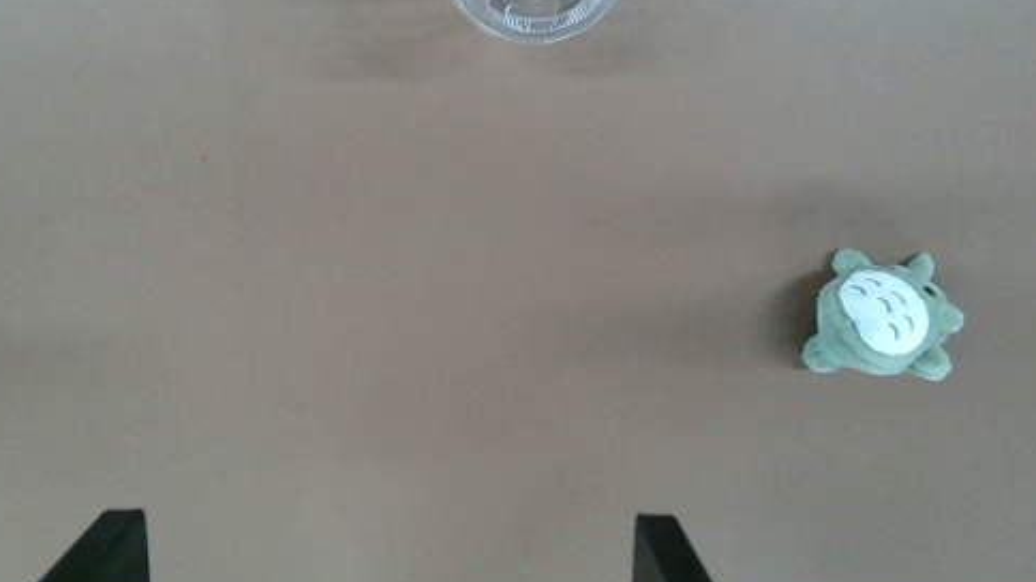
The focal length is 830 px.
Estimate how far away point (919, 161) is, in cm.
59.6
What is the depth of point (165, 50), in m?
0.548
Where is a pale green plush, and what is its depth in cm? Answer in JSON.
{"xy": [885, 317], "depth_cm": 55.9}
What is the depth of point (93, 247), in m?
0.578
